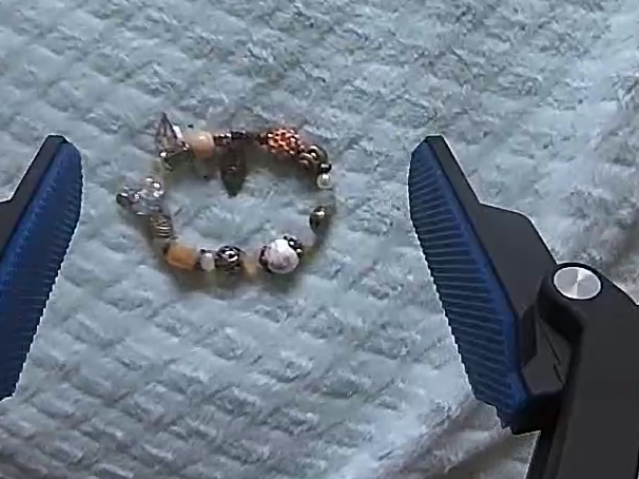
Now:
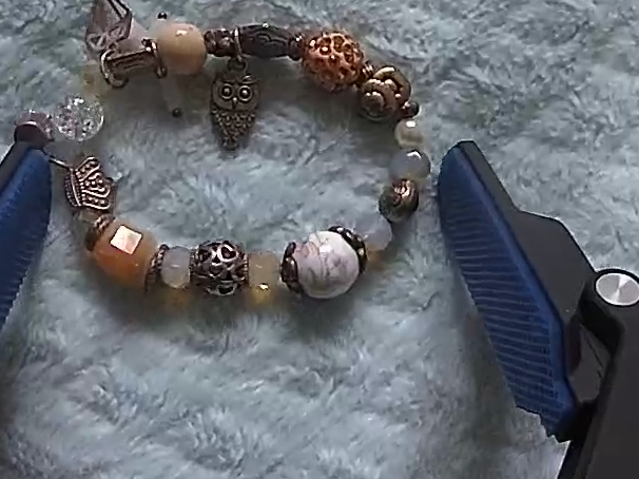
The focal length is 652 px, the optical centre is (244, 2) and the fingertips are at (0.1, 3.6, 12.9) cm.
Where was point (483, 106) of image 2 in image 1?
[369, 163]
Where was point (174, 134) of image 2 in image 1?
[203, 186]
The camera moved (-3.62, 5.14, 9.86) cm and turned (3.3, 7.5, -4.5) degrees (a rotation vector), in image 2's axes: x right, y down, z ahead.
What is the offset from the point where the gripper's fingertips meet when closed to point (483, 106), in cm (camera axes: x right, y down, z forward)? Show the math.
In image 1: (369, 163)
Lens distortion: large, but it mostly cancels out here
With the camera's turn undone = (369, 163) rotated by (-3.3, -7.5, 4.5) degrees = (269, 207)
Parallax in x = 269 − 483 = -214 px
Pixels from centre = 269 − 244 = 25 px
Depth = (focal length × move right − pixels from centre × move ahead) ÷ parallax = (652 × (-3.62) − 25 × 9.86) ÷ (-214) = (-2360.24 − 246.5) ÷ (-214) = -2606.74 ÷ (-214) = 12.2 cm
Right of the camera ≈ 4.7 cm
Down from the camera ≈ 2.1 cm
Offset = (right, down, depth) − fingertips = (4.7, 2.1, 12.2) − (0.1, 3.6, 12.9) = (4.6, -1.5, -0.7) cm
Is that point where the fingertips would close? maybe
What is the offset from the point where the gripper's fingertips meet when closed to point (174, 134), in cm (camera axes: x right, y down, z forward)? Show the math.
In image 1: (203, 186)
Lens distortion: small
With the camera's turn undone = (203, 186) rotated by (-3.3, -7.5, 4.5) degrees = (98, 224)
Parallax in y = 224 − 134 = 90 px
Pixels from centre = 224 − 2 = 222 px
Depth = (focal length × move down − pixels from centre × move ahead) ÷ parallax = (652 × 5.14 − 222 × 9.86) ÷ 90 = (3351.28 − 2188.92) ÷ 90 = 1162.36 ÷ 90 = 12.9 cm
Right of the camera = (x − centre x) × depth ÷ focal length = (174 − 244) × 12.9 ÷ 652 = -1.4 cm
Down from the camera = (y − centre y) × depth ÷ focal length = (134 − 2) × 12.9 ÷ 652 = 2.6 cm
Offset = (right, down, depth) − fingertips = (-1.4, 2.6, 12.9) − (0.1, 3.6, 12.9) = (-1.5, -1.0, 0.0) cm
Is that point where the fingertips would close? yes
